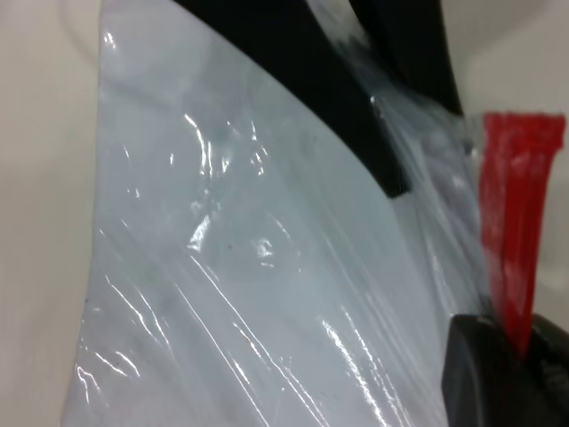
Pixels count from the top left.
How far apart are the spot at (221, 300) and the spot at (210, 74) in real space, point to point (millimetres)? Roughly is fine.
~103 mm
Estimate the distance between the camera and the spot at (195, 164). (in millimetres) Roughly is fine.
The spot at (195, 164) sits about 252 mm away.
Compute the norm of the vector from the spot at (195, 164) to the spot at (94, 63). (in millimetres) Roughly is fine.
Straight line: 72 mm.
Depth of the spot at (221, 300) from the viewer (millimetres)? Roughly is fine.
Roughly 245 mm.
